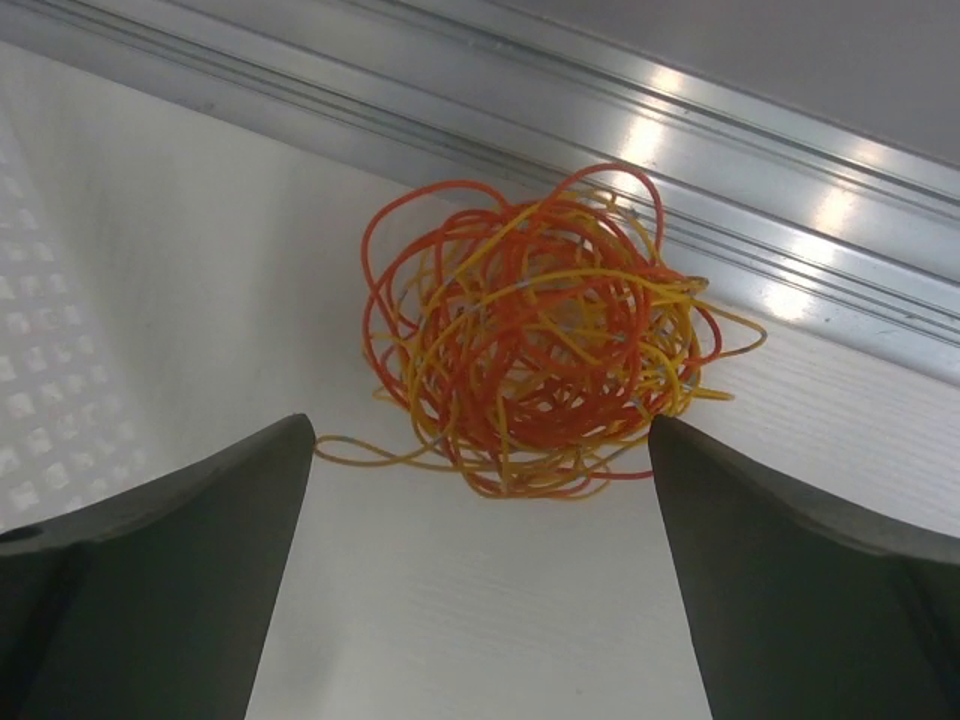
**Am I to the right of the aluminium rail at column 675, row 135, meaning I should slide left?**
no

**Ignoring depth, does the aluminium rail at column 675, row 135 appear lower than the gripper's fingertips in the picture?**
no

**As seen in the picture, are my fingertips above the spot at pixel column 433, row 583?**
yes

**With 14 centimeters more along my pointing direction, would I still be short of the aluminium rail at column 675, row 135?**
no

